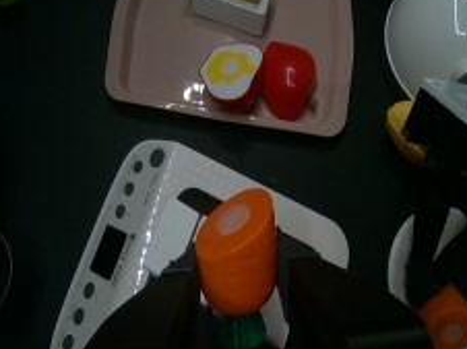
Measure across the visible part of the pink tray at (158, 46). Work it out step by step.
Physical size ≈ 22.8 cm
Edge pixels: (115, 15), (352, 52)
Size in pixels = √((352 − 115)² + (52 − 15)²) = 240 px
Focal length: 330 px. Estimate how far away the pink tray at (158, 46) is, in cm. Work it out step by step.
Depth = focal length × physical size / size in pixels = 330 × 22.8 / 240 = 31.4 cm
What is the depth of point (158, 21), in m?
0.32
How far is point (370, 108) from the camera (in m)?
0.30
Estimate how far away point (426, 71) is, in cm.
27.3
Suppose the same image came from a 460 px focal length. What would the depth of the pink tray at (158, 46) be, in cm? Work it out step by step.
Depth = focal length × physical size / size in pixels = 460 × 22.8 / 240 = 43.7 cm
